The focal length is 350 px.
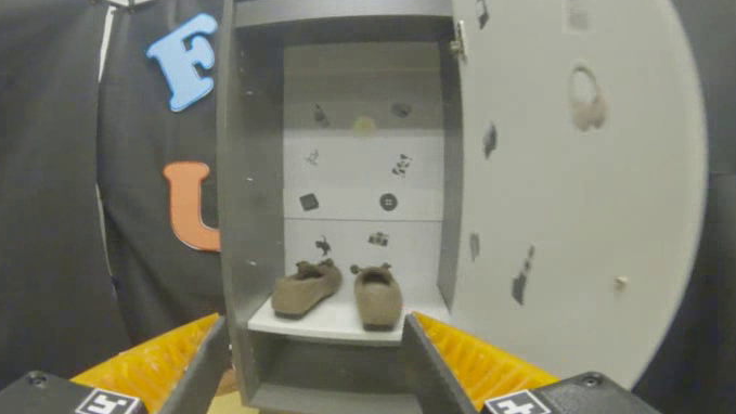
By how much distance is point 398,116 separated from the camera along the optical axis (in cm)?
71.5

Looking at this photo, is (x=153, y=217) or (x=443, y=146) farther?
(x=153, y=217)

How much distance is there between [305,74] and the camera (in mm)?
715

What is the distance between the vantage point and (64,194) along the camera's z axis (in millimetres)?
768

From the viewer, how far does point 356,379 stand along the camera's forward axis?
638 millimetres

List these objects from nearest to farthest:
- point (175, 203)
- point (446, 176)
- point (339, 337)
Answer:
1. point (339, 337)
2. point (446, 176)
3. point (175, 203)

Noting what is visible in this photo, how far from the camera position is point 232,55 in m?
0.475

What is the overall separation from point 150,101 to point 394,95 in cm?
80.1

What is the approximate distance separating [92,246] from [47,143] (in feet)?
1.363

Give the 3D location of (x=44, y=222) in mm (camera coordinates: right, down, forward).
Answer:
(-939, 78, 697)

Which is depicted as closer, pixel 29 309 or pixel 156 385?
pixel 156 385

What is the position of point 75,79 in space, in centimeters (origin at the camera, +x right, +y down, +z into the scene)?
(-94.0, -47.1, 76.0)

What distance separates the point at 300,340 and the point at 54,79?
116.3 centimetres

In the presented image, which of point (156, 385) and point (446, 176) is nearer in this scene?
point (156, 385)

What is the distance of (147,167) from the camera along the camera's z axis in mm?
921

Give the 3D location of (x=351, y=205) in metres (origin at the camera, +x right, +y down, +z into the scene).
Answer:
(-0.034, -0.004, 0.736)

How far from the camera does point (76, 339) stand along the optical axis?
749mm

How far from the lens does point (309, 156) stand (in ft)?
2.399

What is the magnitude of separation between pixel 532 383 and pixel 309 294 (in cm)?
51.1

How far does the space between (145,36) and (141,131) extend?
1.432 ft

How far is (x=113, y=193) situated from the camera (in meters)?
0.908

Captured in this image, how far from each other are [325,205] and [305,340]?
1.259 ft

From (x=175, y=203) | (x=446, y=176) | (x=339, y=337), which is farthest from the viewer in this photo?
(x=175, y=203)
